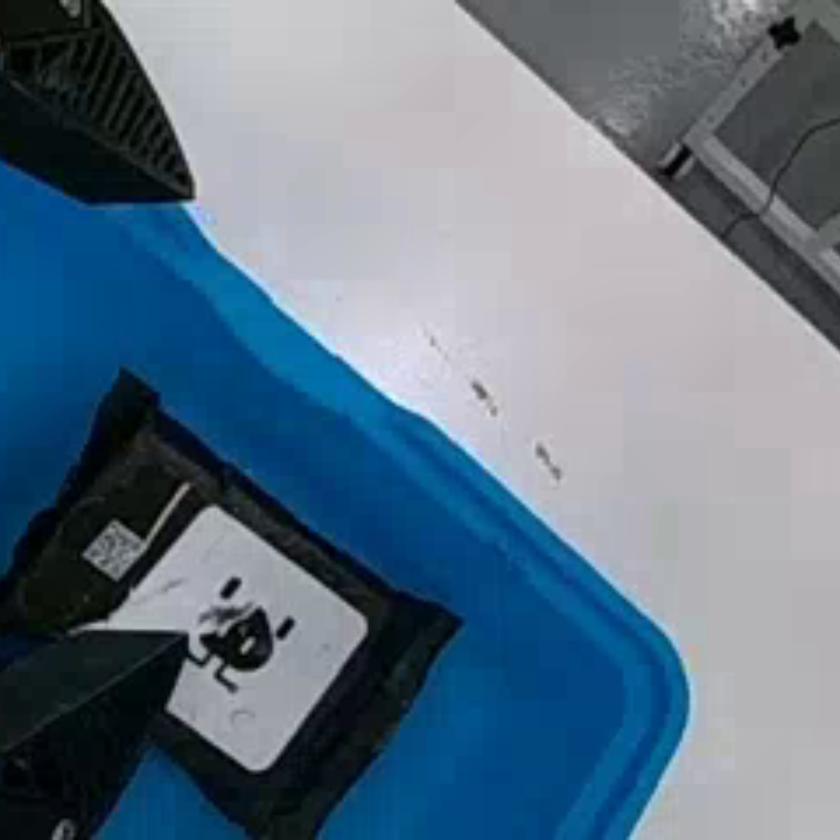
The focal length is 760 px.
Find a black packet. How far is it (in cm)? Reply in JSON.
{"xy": [145, 484], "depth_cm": 23.2}
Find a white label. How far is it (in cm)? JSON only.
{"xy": [274, 631], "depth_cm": 23.5}
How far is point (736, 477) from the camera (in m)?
0.329
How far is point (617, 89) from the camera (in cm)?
133.6
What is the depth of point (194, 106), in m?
0.300
